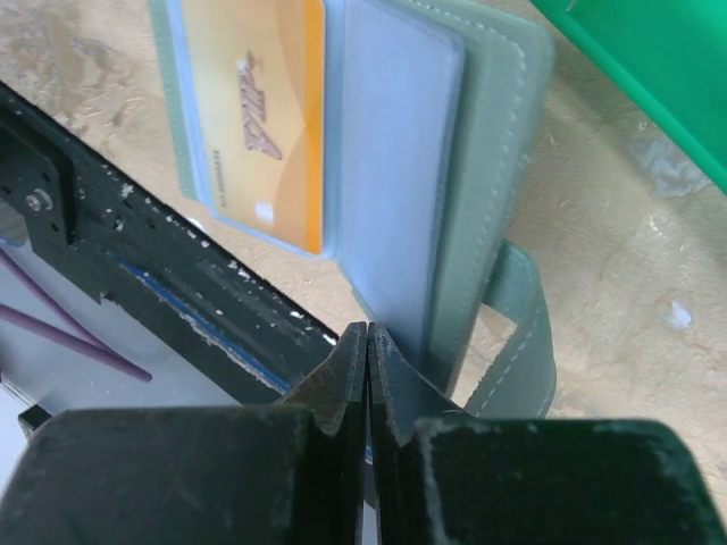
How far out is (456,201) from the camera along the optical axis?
0.11m

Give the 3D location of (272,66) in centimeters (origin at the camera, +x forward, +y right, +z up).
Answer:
(13.9, -3.1, 6.7)

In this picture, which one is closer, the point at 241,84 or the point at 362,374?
the point at 362,374

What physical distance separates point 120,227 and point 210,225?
0.07 meters

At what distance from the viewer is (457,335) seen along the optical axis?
0.411 feet

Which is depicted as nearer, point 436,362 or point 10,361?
point 436,362

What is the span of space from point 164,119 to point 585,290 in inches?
7.09

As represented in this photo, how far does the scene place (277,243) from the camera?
18.4cm

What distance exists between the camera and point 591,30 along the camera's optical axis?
0.08m

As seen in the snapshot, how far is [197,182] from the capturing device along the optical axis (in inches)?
7.40

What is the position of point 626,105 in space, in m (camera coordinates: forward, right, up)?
(0.110, 0.063, 0.043)

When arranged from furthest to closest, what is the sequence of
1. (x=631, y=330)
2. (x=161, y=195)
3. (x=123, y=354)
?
(x=123, y=354)
(x=161, y=195)
(x=631, y=330)

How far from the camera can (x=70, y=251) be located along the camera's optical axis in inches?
11.39

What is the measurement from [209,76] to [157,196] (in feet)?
0.30

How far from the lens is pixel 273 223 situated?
0.18m

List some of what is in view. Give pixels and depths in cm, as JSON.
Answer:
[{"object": "black rail", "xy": [125, 250], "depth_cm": 26.1}, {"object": "pale sleeve", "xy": [392, 158], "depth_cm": 12.3}, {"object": "open card holder", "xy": [483, 170], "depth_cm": 10.2}, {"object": "green bin", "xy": [646, 67], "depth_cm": 7.5}, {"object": "orange card", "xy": [256, 112], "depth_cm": 15.1}]

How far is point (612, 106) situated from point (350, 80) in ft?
0.23

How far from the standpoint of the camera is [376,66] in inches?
4.55
